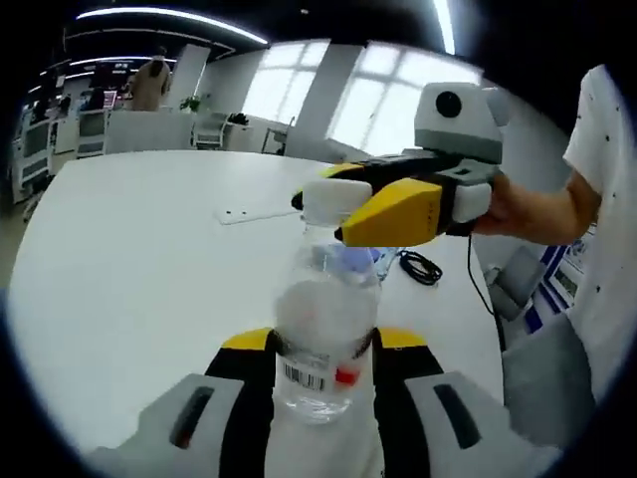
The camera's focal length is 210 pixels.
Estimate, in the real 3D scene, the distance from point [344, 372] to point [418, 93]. 2893 mm
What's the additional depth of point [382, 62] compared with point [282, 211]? 1604 mm
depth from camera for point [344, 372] 97 mm
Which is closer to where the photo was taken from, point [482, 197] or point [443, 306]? Point [482, 197]
